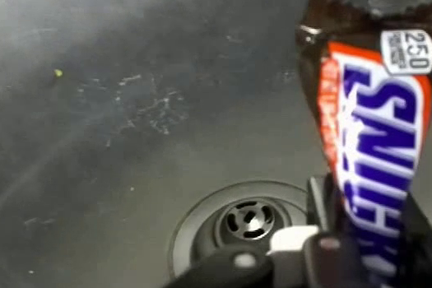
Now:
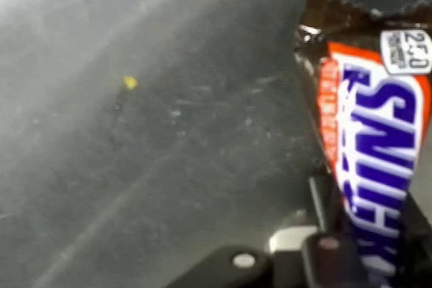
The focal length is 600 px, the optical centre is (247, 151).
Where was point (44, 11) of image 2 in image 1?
[19, 34]
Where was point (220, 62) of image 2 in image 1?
[105, 68]
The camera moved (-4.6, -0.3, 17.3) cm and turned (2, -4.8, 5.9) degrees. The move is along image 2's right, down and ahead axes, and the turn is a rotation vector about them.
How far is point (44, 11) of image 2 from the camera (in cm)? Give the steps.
Same point in image 1: (19, 34)
Lens distortion: small
With the camera's turn undone = (19, 34) rotated by (-2, 4.8, -5.9) degrees = (67, 79)
Disparity in y = 79 - 11 = 68 px
Pixels from centre = 79 - 151 = -72 px
Depth = (focal length * move down - pixels from centre * move ahead) / disparity = (600 * (-0.3) - (-72) * 17.3) / 68 = (-180 - (-1245.6)) / 68 = 1065.6 / 68 = 15.7 cm
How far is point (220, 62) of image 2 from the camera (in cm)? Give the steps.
Same point in image 1: (105, 68)
Lens distortion: small
With the camera's turn undone = (105, 68) rotated by (-2, 4.8, -5.9) degrees = (151, 103)
Disparity in x = 151 - 220 = -69 px
Pixels from centre = 151 - 247 = -96 px
Depth = (focal length * move right - pixels from centre * move ahead) / disparity = (600 * (-4.6) - (-96) * 17.3) / (-69) = (-2760 - (-1660.8)) / (-69) = -1099.2 / (-69) = 15.9 cm
